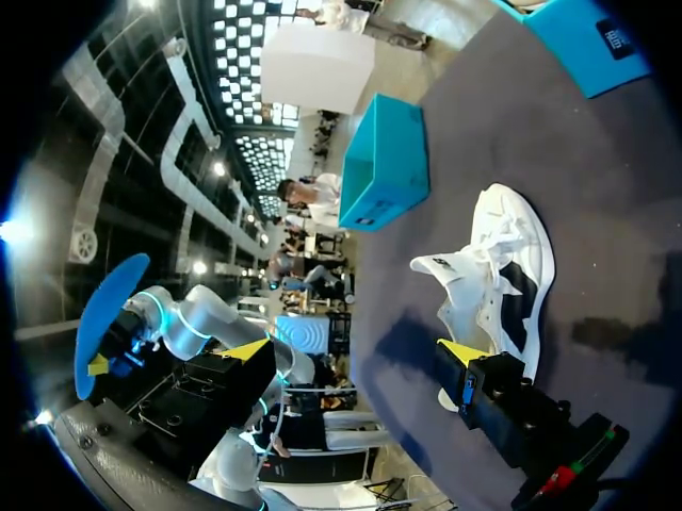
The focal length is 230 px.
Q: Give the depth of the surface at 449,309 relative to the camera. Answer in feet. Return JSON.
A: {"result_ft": 0.8}
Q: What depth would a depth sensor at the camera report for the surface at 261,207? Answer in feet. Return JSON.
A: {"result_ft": 23.8}
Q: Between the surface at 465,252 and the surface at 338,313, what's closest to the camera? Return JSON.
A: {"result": "surface at 465,252"}
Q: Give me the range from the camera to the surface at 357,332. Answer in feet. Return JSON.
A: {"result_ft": 3.0}
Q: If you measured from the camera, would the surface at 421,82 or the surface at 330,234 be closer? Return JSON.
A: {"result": "surface at 421,82"}
